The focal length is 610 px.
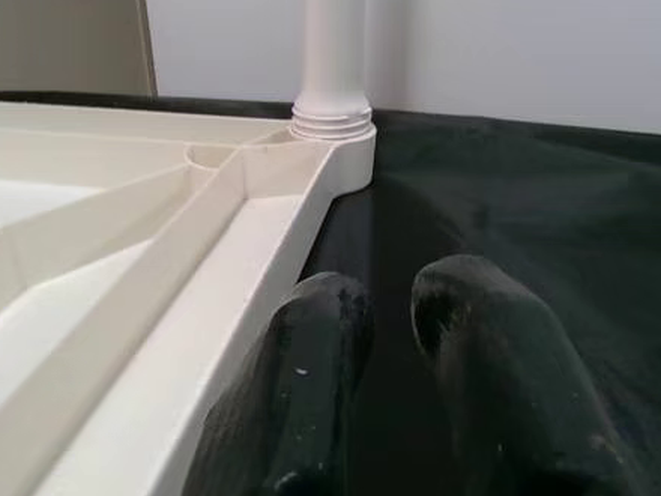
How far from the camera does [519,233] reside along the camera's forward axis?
0.32m

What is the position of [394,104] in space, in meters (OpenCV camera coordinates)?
(0.048, -0.109, 0.456)

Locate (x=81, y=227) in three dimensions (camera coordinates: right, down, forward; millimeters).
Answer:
(-108, -9, 263)

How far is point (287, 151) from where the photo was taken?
0.33m

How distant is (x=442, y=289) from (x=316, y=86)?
27.8 cm

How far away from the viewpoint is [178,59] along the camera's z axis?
495 millimetres

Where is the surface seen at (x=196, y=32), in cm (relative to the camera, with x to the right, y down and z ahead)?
(-10.8, -17.3, 48.2)

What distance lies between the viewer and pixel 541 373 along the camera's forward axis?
65 millimetres

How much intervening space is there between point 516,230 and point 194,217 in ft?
0.55

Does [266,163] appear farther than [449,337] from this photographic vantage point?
Yes

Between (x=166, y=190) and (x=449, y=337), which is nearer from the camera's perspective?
(x=449, y=337)

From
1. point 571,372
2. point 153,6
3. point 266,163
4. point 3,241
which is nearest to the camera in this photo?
point 571,372

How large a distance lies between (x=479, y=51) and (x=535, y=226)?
0.546 ft

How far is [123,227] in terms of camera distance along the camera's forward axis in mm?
280

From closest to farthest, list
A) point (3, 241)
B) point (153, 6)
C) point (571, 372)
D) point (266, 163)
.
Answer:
1. point (571, 372)
2. point (3, 241)
3. point (266, 163)
4. point (153, 6)

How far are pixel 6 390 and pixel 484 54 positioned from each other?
0.37m

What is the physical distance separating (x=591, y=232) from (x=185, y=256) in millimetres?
210

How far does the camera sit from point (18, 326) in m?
0.22

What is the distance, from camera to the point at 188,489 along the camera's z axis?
64mm

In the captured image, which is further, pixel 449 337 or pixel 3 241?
pixel 3 241

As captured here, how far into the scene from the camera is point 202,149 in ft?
1.10

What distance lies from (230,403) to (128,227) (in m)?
0.23

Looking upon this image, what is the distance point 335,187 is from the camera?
1.121 ft
